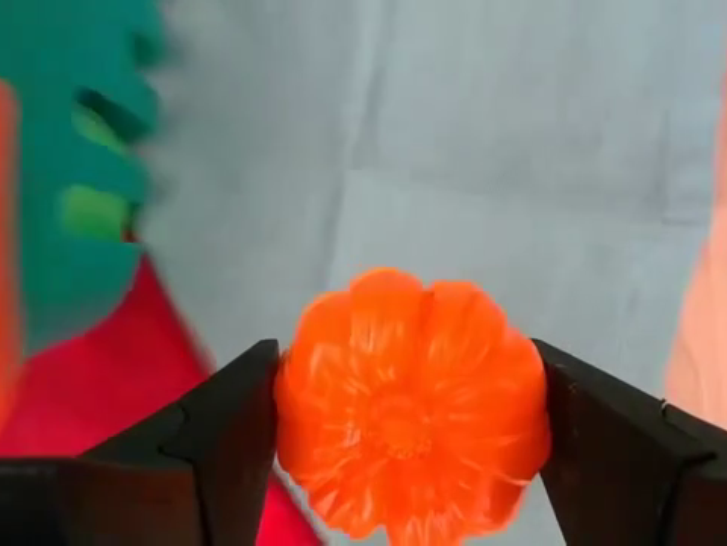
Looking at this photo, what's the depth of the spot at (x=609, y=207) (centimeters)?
Approximately 16.1 cm.
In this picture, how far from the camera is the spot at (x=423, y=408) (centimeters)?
Approximately 8.3 cm.
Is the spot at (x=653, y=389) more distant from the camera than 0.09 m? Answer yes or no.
Yes.
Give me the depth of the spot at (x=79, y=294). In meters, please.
Approximately 0.132 m.
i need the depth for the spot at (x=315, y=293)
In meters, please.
Approximately 0.170 m.
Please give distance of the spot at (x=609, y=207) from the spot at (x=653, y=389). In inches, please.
Approximately 2.4 in.
